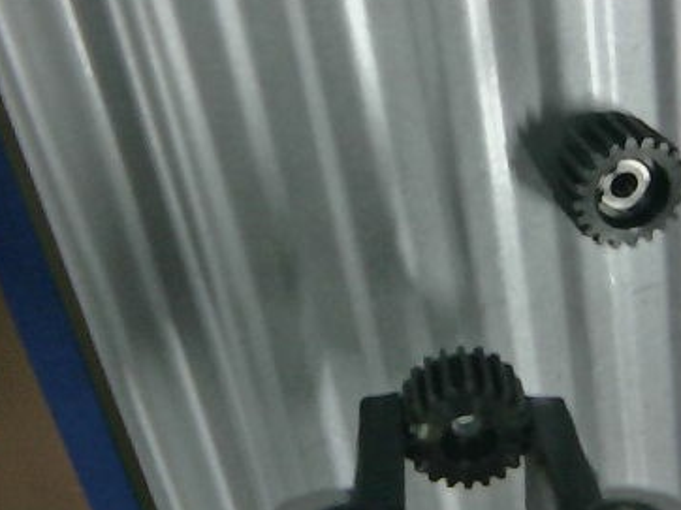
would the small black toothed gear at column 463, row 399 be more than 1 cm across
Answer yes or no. yes
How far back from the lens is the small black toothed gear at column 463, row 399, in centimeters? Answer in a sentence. The distance from the camera to the small black toothed gear at column 463, row 399 is 15 cm.
